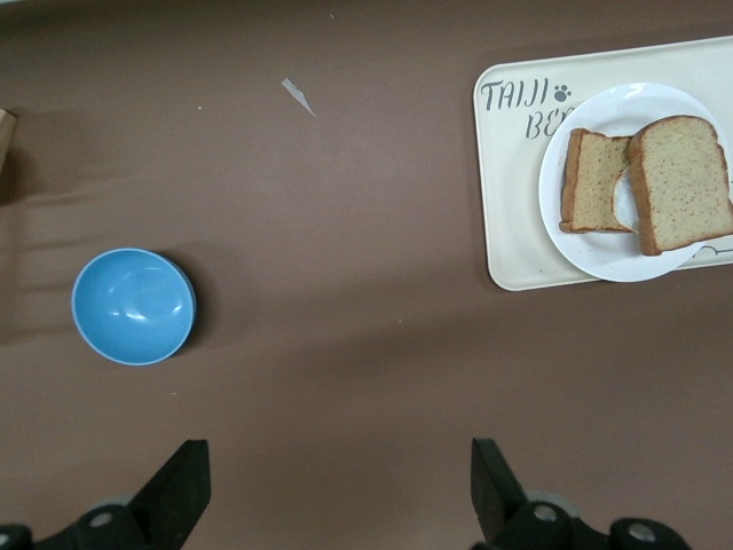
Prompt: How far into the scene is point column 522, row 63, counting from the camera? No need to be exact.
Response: About 50 cm.

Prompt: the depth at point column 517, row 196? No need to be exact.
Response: It's roughly 53 cm from the lens.

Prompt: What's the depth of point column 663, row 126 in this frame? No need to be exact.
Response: Looks like 47 cm.

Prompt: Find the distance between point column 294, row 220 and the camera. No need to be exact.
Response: I'd estimate 53 cm.

